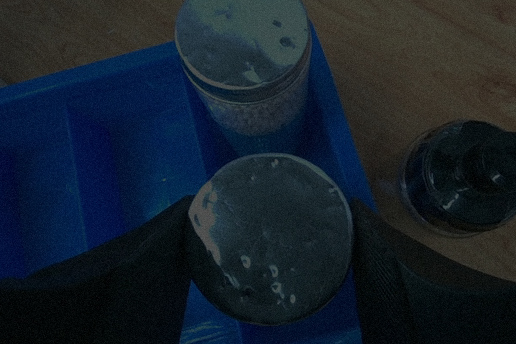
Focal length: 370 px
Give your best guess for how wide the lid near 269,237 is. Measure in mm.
55
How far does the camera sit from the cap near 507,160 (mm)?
147
